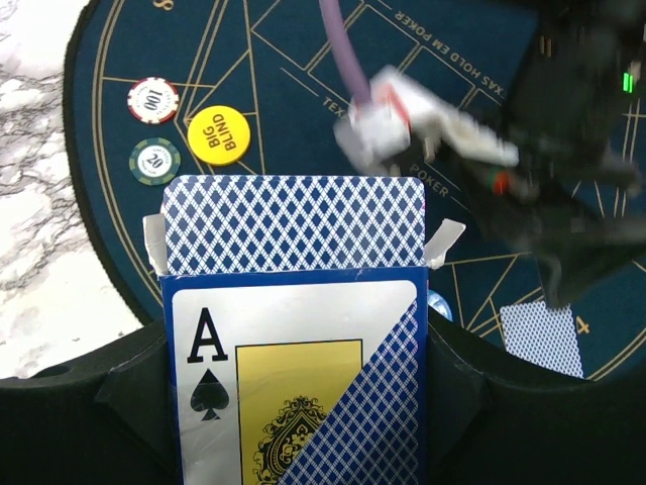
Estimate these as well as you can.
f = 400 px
depth at the spot at pixel (20, 287): 30 cm.
3D dist the spot at pixel (141, 101) to the spot at pixel (375, 263): 31 cm.
straight-line distance the spot at pixel (440, 171) to the spot at pixel (20, 287): 35 cm.
the spot at pixel (82, 444) z distance from camera: 6 cm.
estimated depth of the spot at pixel (141, 101): 32 cm.
